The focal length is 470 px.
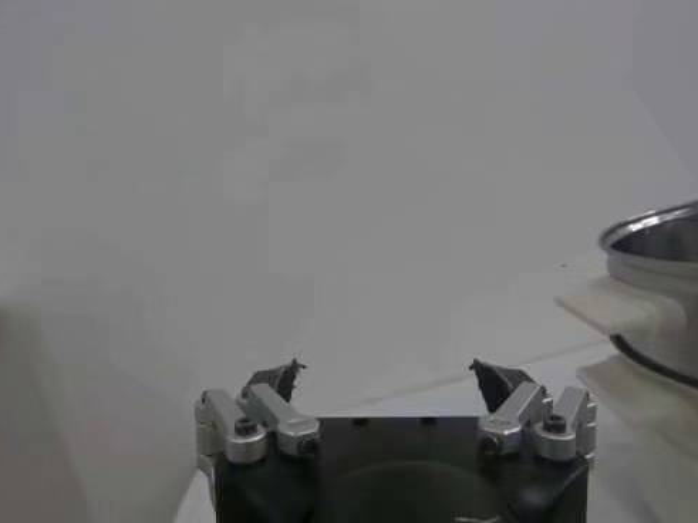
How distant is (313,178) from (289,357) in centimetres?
25.0

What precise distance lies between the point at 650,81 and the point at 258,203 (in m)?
0.555

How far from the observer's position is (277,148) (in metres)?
0.604

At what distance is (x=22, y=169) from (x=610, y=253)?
65.4 cm

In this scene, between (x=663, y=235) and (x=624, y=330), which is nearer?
(x=624, y=330)

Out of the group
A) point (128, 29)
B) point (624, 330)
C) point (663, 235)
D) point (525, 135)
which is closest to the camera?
point (624, 330)

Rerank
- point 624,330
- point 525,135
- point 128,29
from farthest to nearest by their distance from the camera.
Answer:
point 525,135
point 128,29
point 624,330

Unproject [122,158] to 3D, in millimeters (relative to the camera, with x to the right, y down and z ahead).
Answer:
(-283, -129, 592)

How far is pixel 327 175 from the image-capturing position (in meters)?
0.616

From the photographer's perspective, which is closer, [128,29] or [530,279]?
[128,29]

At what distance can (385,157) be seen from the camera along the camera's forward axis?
24.30 inches

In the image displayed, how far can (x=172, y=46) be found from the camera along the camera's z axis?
0.570 metres

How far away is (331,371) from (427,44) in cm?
45.7

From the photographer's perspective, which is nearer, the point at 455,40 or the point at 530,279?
the point at 455,40

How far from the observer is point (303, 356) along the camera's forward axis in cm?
66.2

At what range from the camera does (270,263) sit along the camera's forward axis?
633mm

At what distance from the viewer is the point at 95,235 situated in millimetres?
609

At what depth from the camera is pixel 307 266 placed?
2.093 ft

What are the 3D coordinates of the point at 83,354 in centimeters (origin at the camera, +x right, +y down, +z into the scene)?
(-36.1, 12.6, 64.0)

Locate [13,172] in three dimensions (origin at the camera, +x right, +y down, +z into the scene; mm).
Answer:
(-416, -110, 586)

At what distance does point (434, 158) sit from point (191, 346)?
1.372 ft

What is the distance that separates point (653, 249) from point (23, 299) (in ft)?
2.388

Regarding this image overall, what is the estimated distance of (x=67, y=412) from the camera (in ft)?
2.152
